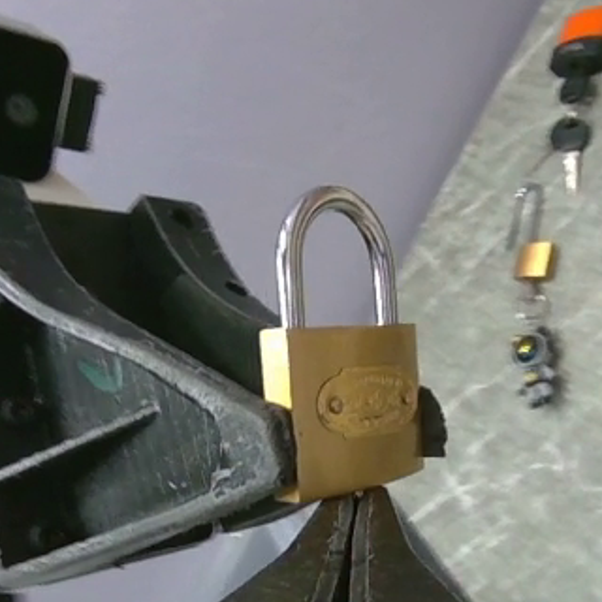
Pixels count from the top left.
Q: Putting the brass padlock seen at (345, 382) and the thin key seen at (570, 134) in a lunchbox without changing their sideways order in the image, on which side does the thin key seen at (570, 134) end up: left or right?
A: right
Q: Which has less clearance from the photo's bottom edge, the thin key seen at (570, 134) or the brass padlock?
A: the brass padlock
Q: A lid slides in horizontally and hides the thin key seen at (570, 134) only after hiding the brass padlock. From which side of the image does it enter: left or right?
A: left
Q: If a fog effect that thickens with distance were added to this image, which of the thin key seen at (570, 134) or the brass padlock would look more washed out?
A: the thin key
